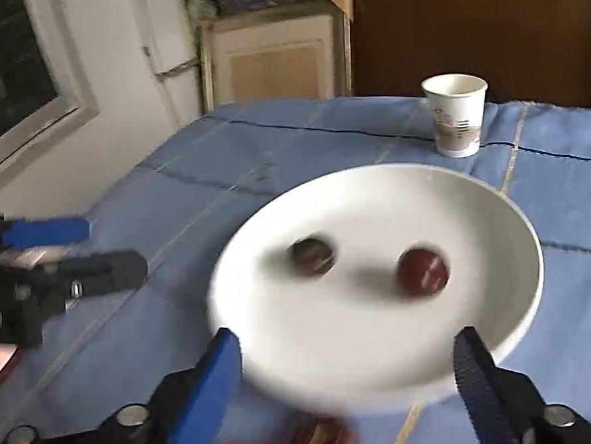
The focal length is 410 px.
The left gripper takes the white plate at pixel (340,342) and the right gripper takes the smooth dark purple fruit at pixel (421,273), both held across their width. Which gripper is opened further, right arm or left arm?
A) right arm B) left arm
B
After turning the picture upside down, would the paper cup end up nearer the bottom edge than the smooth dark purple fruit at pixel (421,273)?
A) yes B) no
A
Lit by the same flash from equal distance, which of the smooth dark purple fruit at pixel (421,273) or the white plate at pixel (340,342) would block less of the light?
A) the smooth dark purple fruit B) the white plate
A
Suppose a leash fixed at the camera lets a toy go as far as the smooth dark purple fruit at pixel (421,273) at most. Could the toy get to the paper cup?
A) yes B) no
B
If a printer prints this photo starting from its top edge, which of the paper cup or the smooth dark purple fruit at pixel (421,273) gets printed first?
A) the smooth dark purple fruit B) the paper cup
B
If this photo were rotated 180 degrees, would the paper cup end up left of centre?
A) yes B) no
A
